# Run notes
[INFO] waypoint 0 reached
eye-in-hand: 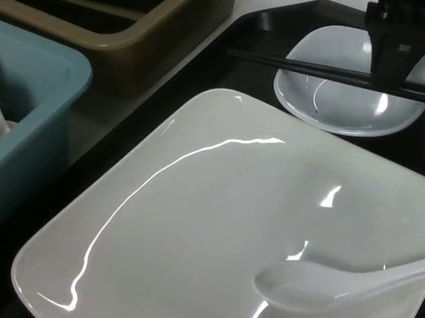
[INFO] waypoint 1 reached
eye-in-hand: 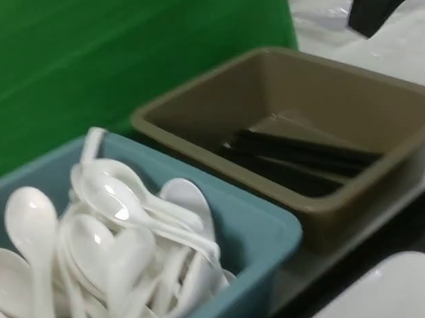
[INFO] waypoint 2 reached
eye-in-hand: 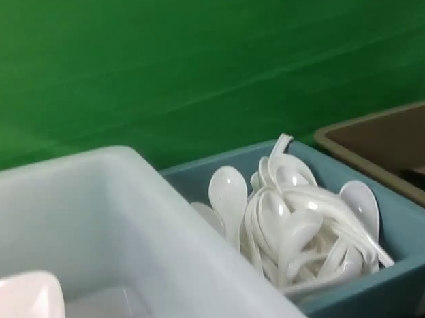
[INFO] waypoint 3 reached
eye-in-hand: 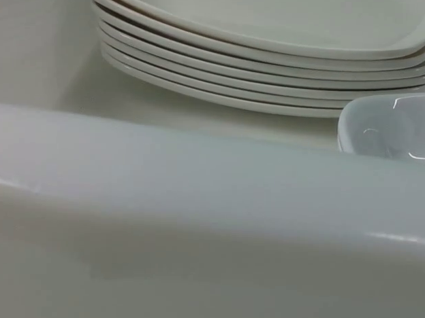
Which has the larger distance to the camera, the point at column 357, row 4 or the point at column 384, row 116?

point at column 357, row 4

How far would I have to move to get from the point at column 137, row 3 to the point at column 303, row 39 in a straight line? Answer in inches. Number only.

4.2

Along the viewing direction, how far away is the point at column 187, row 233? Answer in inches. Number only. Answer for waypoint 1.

20.1

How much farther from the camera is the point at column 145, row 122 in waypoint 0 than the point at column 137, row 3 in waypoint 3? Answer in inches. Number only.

6.6

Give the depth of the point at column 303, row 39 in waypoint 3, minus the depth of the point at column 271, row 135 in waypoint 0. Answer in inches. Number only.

-3.7

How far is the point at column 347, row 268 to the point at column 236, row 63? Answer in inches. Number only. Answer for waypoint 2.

10.8

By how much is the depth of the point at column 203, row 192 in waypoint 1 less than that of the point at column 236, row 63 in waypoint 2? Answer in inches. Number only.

5.6

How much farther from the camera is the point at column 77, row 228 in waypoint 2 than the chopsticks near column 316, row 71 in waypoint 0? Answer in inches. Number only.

4.4

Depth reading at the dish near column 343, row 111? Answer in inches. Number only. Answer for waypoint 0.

19.9

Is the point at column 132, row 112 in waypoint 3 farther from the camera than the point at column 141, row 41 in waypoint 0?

no

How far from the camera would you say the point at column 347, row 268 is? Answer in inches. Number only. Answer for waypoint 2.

21.0

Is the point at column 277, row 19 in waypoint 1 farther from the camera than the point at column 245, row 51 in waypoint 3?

yes

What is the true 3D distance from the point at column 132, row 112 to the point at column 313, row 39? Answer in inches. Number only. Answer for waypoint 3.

5.0

